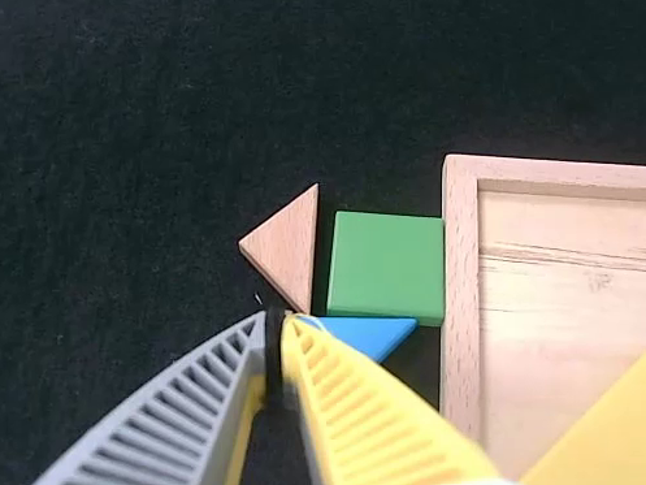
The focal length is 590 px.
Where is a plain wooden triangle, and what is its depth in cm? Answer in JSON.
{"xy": [287, 256], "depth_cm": 19.0}
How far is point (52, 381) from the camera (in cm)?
17.6
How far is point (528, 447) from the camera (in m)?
0.163
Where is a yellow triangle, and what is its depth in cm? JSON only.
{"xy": [642, 441], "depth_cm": 16.0}
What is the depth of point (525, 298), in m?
0.184
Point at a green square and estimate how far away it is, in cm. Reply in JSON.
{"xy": [386, 264], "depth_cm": 18.6}
